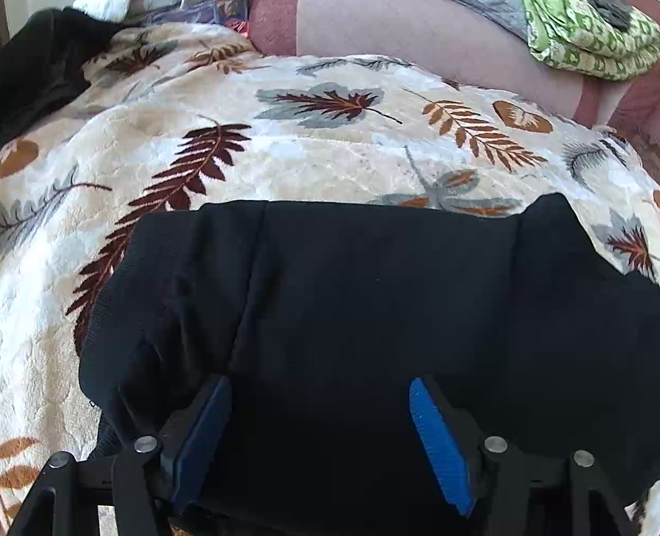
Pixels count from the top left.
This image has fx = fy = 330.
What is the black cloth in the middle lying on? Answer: It is lying on a cream blanket with a pattern of brown, orange and grey leaves.
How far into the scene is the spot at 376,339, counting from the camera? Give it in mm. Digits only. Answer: 130
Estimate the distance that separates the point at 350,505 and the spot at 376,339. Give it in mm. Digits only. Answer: 67
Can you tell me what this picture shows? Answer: A two-fingered gripper with blue pads is held over a piece of black clothing spread on a cream, leaf-patterned blanket, with more fabric items in the background.
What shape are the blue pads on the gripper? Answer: They are long, narrow and roughly rectangular.
